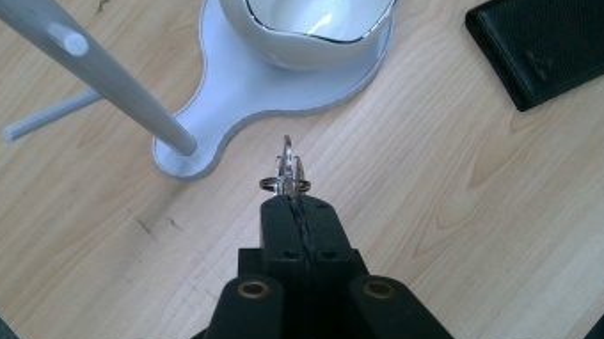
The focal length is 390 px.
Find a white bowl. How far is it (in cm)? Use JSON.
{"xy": [308, 23], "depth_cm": 33.1}
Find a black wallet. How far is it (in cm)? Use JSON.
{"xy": [551, 36], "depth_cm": 30.1}
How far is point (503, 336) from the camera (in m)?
0.287
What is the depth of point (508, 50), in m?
0.303
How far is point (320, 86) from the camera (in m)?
0.321
